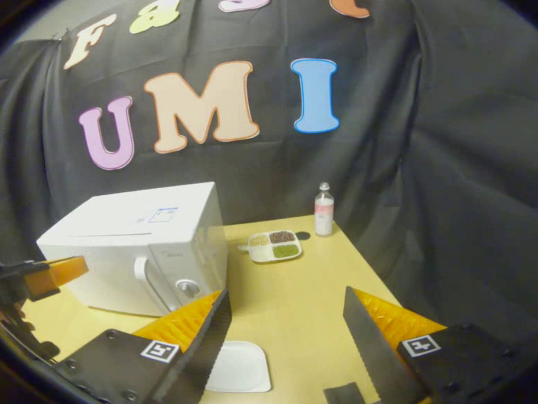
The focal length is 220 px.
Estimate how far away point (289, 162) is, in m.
0.751
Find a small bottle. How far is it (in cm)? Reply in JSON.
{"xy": [323, 209], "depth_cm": 66.9}
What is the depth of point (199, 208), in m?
0.410
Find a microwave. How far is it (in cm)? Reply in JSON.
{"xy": [137, 251], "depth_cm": 30.5}
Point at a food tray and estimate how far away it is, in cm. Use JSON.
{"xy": [274, 246], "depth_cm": 64.4}
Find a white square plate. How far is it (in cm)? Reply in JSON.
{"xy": [242, 367], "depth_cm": 28.2}
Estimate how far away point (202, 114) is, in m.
0.627
